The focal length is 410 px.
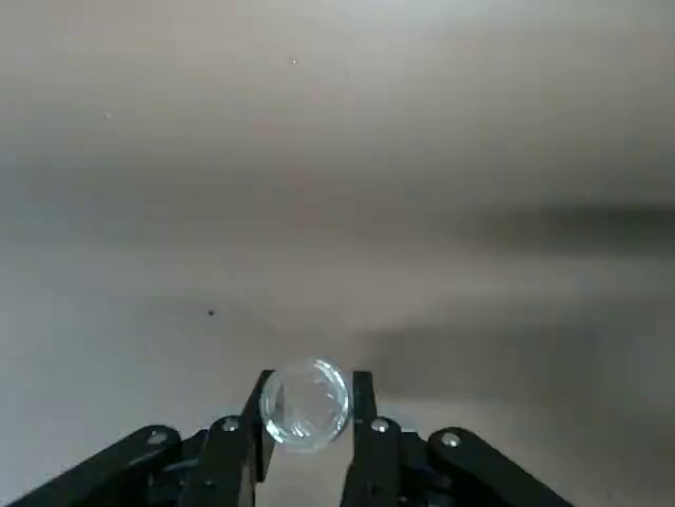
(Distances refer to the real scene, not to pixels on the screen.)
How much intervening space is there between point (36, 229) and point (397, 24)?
26.6 cm

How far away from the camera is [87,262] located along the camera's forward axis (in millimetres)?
220

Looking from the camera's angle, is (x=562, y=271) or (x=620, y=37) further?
(x=620, y=37)

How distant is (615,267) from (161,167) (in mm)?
281

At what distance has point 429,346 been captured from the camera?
22.3 cm

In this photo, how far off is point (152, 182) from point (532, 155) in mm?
239

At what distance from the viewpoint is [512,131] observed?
0.894ft

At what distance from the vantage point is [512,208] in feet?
0.834

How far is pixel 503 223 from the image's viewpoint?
25.1 cm

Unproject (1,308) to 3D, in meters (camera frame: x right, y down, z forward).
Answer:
(-0.174, 0.025, 0.209)

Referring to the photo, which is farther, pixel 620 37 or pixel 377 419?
pixel 620 37

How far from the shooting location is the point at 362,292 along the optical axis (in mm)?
229

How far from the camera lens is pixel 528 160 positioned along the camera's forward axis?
0.875ft

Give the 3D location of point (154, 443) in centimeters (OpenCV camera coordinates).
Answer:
(-4.6, 4.6, 10.1)

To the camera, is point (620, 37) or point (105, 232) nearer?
point (105, 232)

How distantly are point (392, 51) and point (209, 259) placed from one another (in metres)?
0.190

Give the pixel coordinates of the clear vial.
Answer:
(306,404)

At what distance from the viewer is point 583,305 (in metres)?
0.239
